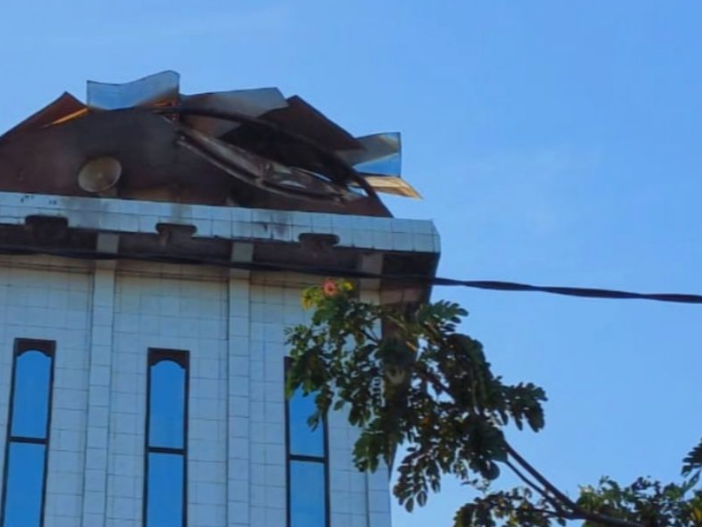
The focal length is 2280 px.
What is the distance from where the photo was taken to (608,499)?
57.1 ft

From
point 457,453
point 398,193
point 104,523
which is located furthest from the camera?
point 398,193

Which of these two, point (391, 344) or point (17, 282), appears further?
point (17, 282)

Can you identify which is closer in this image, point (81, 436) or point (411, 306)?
point (411, 306)

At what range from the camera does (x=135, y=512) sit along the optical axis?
2514cm

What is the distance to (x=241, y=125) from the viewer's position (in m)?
28.4

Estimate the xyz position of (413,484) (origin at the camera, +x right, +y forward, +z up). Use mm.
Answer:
(456, 16526, -1600)

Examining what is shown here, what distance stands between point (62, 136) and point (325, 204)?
333cm

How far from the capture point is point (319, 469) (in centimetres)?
2616

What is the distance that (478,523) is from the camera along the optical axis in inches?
664

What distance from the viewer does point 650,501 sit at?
17.2 m

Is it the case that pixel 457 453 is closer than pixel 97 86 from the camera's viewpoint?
Yes

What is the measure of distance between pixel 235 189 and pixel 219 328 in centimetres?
214

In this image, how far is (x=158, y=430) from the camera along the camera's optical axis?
85.5 ft

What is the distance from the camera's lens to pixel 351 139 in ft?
95.1

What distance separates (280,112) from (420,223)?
7.85ft

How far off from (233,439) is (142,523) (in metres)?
1.57

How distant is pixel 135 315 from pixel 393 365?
10.8 metres

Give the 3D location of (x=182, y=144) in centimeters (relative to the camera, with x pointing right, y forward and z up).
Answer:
(-205, 2786, 145)

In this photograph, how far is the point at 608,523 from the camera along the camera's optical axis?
1609 centimetres

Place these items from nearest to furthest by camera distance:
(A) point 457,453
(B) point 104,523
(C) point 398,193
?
(A) point 457,453, (B) point 104,523, (C) point 398,193

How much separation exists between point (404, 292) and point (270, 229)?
7.05 feet

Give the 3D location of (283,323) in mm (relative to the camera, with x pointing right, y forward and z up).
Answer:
(-803, 27211, -719)
